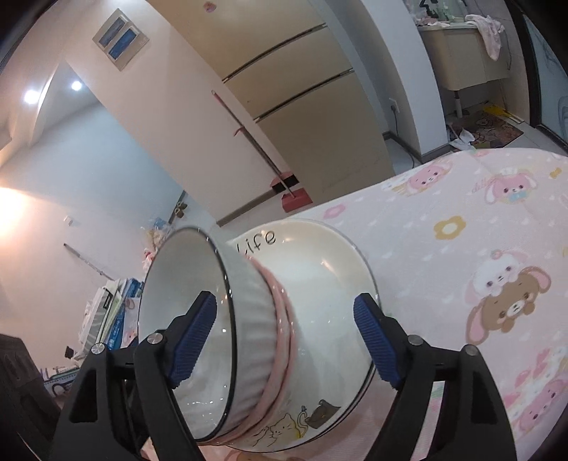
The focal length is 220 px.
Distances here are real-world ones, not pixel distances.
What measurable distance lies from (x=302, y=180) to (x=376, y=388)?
108.6 centimetres

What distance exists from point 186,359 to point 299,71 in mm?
991

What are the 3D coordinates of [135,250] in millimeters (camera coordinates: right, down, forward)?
(-1765, 170, 2172)

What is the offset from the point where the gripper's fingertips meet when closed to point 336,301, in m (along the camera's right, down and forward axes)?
(0.039, 0.012, 0.025)

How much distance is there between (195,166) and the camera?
152.3cm

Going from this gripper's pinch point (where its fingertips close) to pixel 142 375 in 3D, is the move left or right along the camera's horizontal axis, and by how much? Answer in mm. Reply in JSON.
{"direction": "left", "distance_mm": 47}

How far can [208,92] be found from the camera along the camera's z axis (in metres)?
1.132

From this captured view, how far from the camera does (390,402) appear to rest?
0.347 ft

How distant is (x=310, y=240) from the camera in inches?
7.37

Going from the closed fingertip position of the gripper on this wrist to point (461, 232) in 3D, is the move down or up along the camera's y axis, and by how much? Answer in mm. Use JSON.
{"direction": "up", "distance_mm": 41}

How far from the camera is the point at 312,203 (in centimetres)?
140.0

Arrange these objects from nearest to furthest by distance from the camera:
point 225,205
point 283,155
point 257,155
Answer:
point 283,155, point 257,155, point 225,205

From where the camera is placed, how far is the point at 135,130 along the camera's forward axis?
4.069ft

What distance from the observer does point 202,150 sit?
56.39 inches

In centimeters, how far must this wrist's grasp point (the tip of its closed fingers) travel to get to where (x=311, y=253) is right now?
6.5

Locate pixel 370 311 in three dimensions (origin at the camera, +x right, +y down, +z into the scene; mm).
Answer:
(41, 35, 93)

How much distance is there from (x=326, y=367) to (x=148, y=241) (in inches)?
111.96

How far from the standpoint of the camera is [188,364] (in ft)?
0.233

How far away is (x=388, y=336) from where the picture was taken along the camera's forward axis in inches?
2.92

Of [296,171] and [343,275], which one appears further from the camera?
[296,171]

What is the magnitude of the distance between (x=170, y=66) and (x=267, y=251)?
1.520m

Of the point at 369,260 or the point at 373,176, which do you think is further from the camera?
the point at 373,176

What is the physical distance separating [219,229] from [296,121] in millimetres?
1313

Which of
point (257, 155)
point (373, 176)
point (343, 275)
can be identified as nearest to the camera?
point (343, 275)

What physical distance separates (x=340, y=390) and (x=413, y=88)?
1.277 metres

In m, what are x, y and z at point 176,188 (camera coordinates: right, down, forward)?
(-1.753, -0.793, 3.225)
